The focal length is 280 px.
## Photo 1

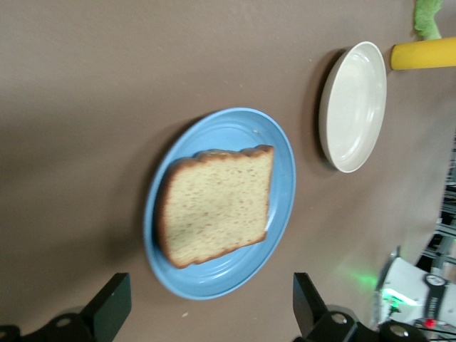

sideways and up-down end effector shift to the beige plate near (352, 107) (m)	0.208 to the right, then 0.144 up
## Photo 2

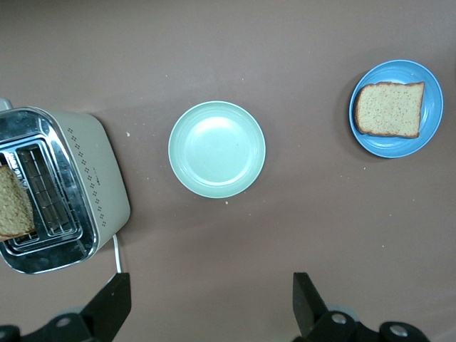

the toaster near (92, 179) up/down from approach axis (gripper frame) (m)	0.028 up
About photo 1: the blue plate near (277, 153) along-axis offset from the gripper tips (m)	0.164
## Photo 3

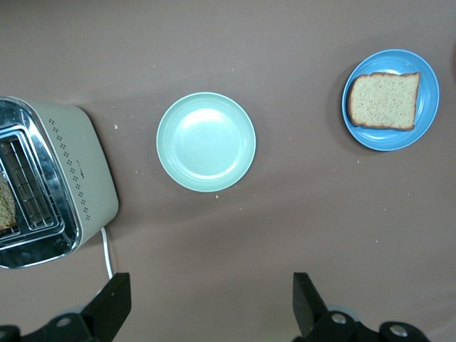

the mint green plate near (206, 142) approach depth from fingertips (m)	0.412
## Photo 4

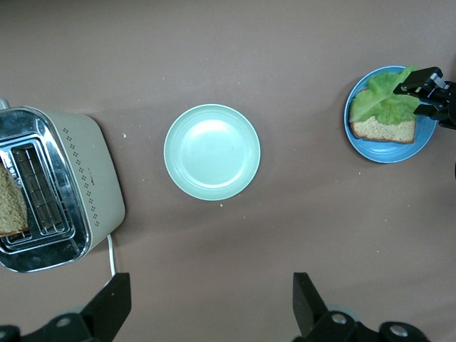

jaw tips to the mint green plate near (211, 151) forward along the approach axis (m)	0.427
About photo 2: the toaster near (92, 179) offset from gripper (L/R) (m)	0.216 to the left
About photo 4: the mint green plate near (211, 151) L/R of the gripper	left
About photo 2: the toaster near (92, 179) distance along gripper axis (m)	0.291
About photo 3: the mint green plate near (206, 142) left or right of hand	left
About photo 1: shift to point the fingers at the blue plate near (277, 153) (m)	0.065 to the right, then 0.072 up
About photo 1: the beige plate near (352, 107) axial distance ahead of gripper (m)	0.296
